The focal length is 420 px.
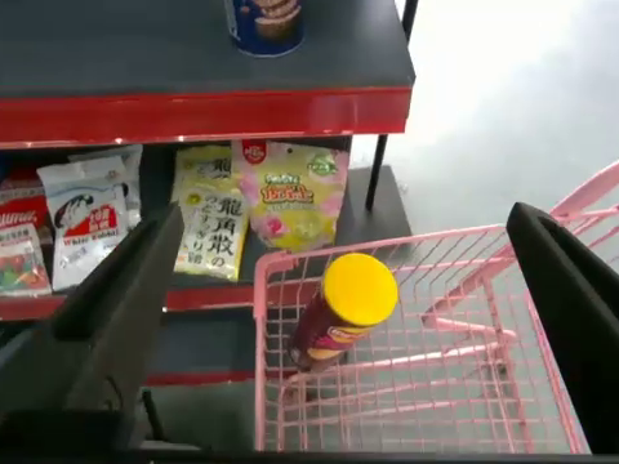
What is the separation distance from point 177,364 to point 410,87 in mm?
883

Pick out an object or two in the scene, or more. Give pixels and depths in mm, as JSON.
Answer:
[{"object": "yellow lid", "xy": [343, 309], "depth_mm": 366}, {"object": "pink cart", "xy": [466, 374], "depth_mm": 1077}]

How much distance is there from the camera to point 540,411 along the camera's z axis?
106.6 cm

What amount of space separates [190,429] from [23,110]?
36.46 inches

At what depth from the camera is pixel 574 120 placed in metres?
1.61

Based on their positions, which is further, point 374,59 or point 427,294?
point 427,294

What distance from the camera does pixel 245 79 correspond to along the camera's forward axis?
335mm

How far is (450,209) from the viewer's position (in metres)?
1.44

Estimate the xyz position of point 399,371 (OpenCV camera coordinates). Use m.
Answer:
(0.224, 0.355, 1.068)

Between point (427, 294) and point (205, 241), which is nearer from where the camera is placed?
point (205, 241)

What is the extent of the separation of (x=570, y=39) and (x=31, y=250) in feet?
7.00

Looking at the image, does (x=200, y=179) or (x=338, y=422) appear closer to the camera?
(x=200, y=179)

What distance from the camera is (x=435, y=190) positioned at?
1469 millimetres

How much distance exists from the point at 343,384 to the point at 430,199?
727 millimetres

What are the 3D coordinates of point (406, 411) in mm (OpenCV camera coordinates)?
(235, 438, 1026)

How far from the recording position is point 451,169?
1507mm

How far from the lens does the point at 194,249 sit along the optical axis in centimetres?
69.7

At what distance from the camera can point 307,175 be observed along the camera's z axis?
0.60m
